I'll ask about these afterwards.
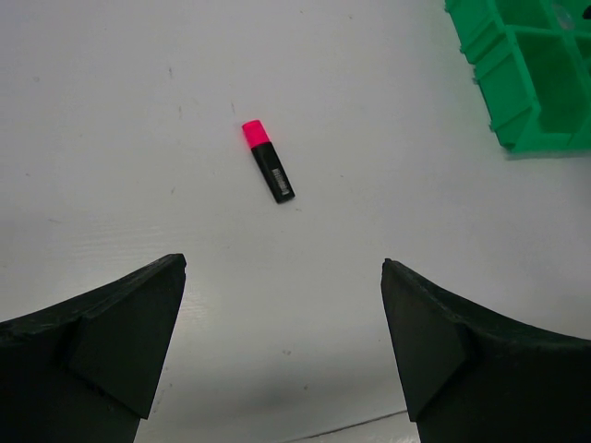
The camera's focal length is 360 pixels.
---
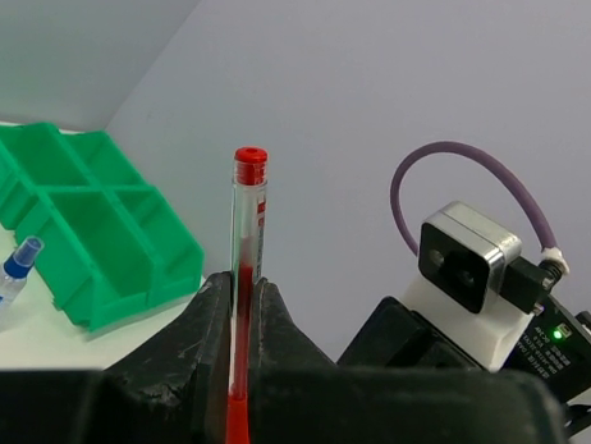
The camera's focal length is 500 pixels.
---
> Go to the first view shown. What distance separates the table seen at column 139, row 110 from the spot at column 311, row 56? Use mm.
Just about 249 mm.
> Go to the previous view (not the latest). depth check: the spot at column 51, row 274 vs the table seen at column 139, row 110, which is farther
It's the table seen at column 139, row 110.
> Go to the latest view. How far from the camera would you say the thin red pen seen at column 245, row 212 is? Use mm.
Approximately 127 mm.
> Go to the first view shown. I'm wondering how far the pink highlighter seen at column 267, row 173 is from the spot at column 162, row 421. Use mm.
Approximately 270 mm.
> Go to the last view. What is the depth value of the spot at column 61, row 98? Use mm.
Maybe 847 mm.
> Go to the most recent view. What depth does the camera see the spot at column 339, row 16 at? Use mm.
It's roughly 813 mm from the lens.
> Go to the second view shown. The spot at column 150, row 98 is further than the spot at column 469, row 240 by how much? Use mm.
718 mm farther.
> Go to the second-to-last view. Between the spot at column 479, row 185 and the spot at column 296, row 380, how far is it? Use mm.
373 mm
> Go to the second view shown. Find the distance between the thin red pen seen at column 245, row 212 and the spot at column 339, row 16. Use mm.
Around 764 mm, point to point.
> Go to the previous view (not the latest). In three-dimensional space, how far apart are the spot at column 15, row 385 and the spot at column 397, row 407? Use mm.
About 399 mm.
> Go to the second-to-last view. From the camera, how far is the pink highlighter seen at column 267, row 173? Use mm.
Its depth is about 420 mm.
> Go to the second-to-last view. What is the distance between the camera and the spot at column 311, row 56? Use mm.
Maybe 510 mm.
